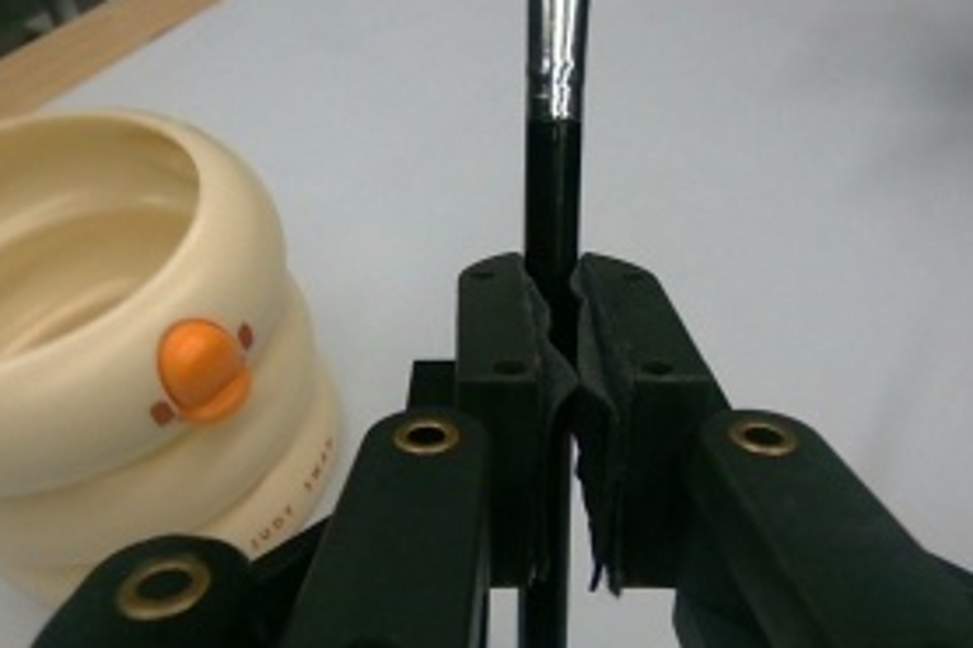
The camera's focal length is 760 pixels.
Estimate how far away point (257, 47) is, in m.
0.390
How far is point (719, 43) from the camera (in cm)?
38.0
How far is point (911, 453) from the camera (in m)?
0.229
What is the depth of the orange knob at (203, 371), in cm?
15.2
